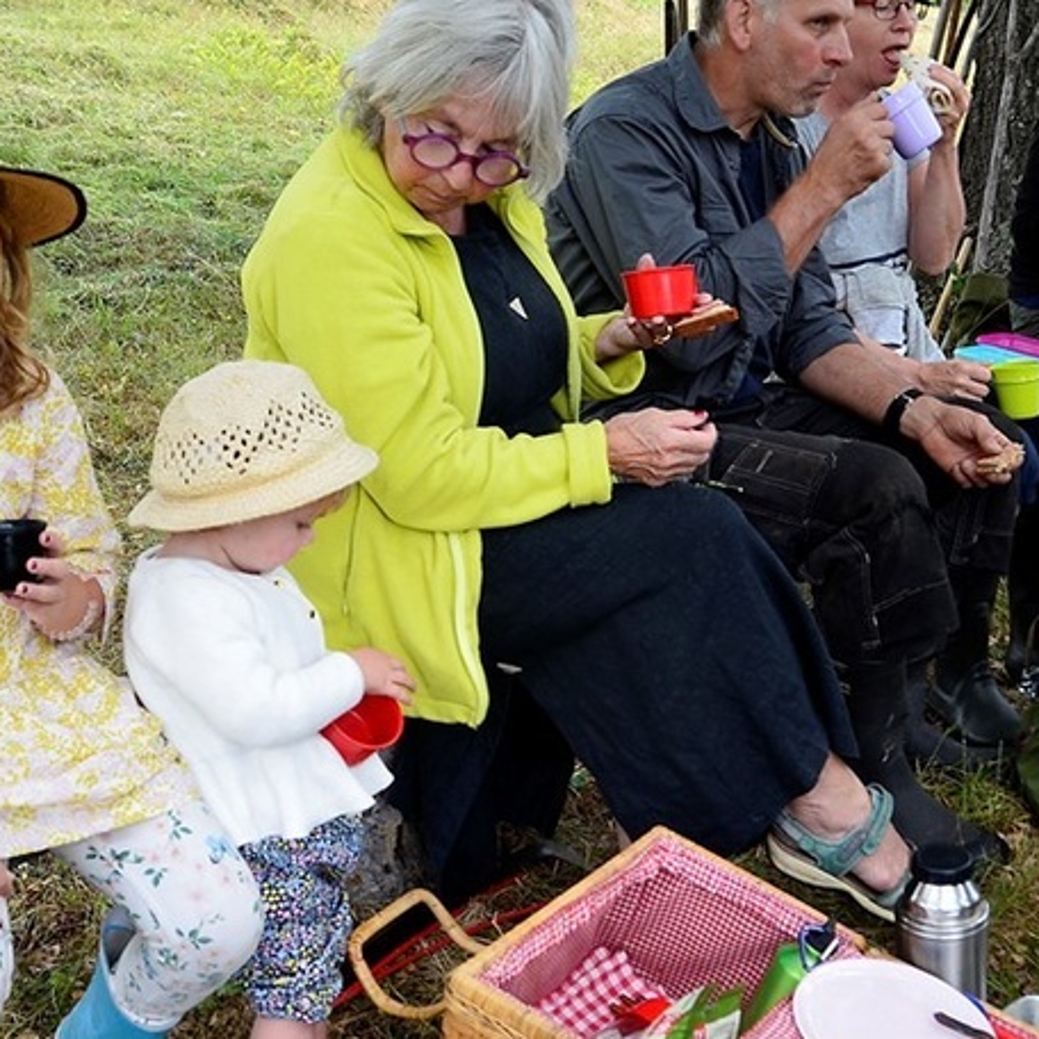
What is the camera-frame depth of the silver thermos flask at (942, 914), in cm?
223.2
